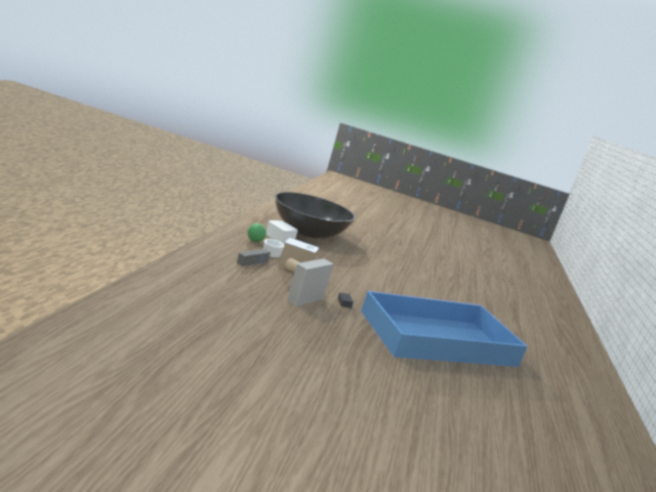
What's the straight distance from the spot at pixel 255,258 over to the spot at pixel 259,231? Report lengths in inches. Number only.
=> 4
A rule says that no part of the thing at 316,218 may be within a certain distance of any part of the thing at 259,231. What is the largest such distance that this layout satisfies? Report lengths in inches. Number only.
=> 4
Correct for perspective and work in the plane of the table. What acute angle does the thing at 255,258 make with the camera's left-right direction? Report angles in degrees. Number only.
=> 52
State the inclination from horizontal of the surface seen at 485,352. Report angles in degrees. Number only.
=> 90
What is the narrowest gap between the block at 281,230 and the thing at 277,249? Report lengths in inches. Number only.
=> 2
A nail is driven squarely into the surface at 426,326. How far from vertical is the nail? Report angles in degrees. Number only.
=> 0
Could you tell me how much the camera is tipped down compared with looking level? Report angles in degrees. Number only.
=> 18
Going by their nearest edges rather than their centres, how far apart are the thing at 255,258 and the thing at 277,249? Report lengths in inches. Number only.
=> 1
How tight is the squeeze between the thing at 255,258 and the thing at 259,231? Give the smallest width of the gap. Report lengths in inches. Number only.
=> 3
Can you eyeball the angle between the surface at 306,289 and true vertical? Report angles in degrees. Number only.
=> 1
